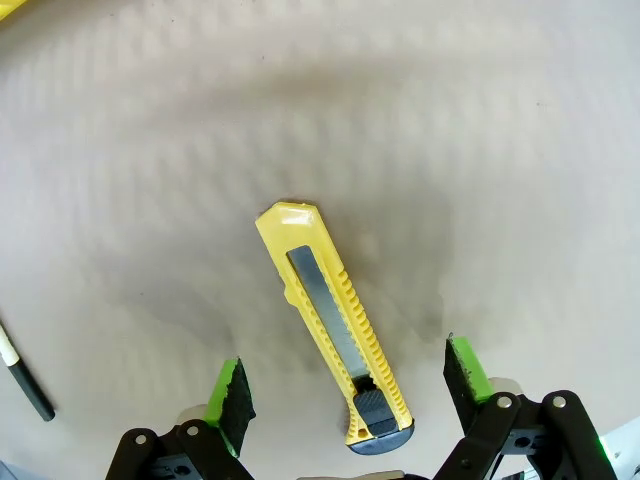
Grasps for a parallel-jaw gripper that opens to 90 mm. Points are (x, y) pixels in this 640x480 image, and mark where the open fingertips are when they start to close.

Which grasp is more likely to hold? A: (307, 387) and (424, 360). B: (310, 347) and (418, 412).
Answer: A

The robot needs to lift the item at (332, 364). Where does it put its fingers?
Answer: [[304, 364], [407, 339]]

